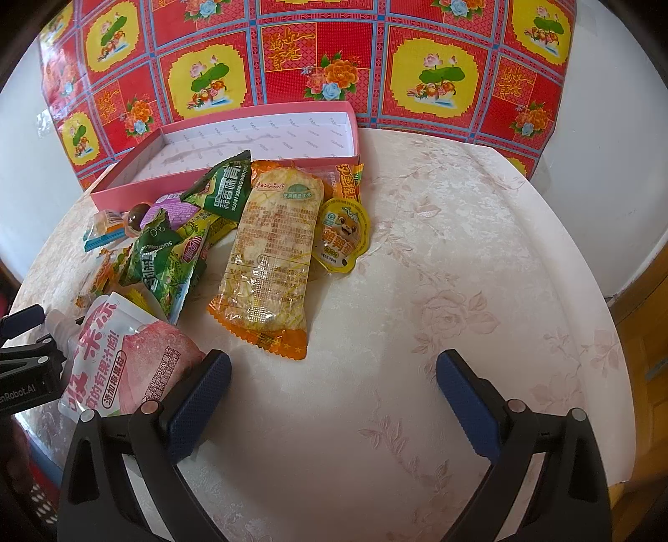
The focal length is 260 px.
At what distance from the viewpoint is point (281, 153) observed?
0.777 feet

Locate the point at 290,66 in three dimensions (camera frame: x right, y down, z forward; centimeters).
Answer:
(-5.4, -25.9, 22.8)

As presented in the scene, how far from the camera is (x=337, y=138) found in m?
0.258

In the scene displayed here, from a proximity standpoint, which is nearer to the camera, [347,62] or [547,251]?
[547,251]

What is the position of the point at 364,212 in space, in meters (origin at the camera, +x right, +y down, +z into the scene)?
(0.018, -0.041, 0.151)

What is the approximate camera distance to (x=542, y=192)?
0.346m

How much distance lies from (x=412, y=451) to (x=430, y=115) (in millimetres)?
359

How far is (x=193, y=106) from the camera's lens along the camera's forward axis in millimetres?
255

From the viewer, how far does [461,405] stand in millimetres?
82

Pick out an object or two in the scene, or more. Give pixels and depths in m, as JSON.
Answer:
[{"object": "long orange packet", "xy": [272, 259], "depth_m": 0.119}, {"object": "peach pouch", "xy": [138, 355], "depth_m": 0.079}]

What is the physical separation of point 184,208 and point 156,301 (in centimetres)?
7.4

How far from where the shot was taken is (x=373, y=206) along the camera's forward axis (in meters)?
0.185

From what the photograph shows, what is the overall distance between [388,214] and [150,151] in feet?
1.100

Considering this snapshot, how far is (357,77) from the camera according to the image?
0.795 feet

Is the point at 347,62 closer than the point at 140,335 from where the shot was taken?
No

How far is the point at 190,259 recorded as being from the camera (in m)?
0.123

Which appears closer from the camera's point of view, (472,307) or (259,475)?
(259,475)

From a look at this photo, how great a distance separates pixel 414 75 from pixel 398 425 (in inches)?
13.73
